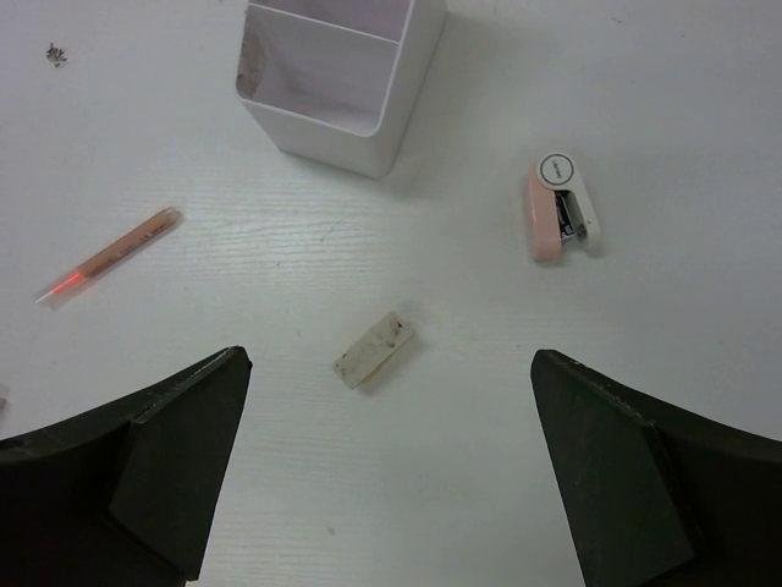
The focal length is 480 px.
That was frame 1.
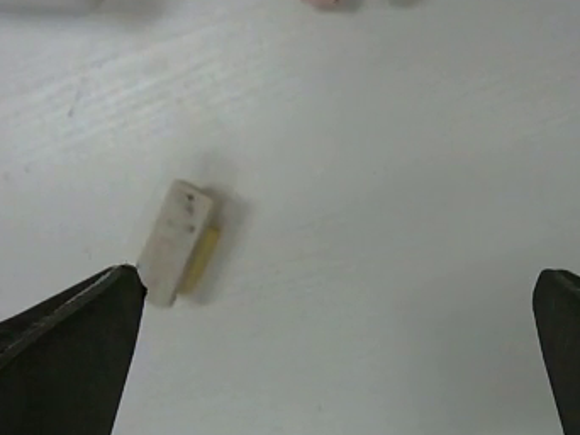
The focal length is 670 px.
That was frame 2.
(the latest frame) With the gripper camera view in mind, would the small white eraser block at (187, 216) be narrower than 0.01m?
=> No.
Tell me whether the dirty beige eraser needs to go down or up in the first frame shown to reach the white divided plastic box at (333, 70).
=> Up.
